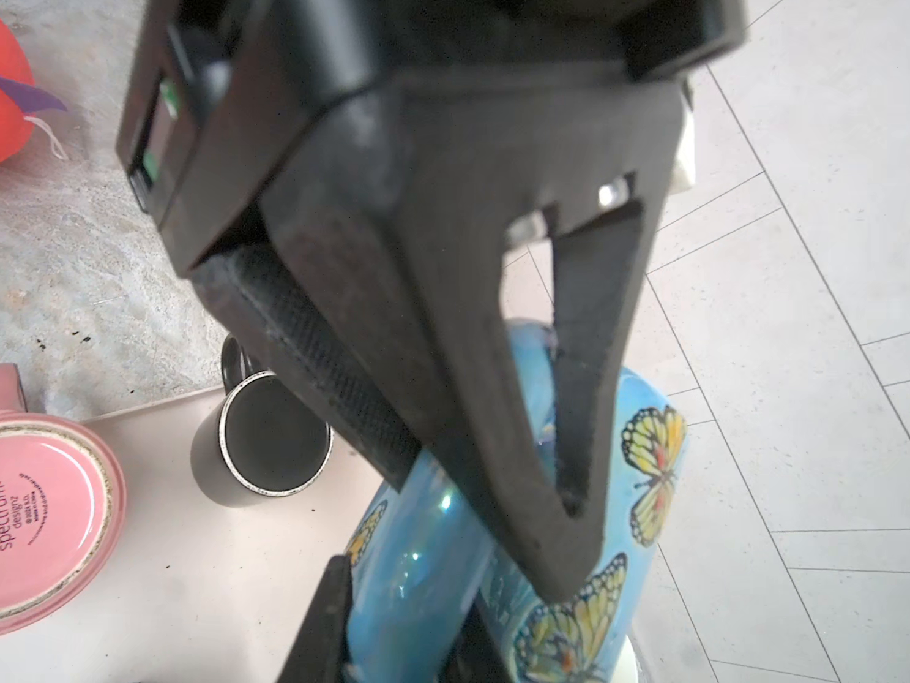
How far the fingers are from the handle seen at column 2, row 396?
Approximately 23.6cm
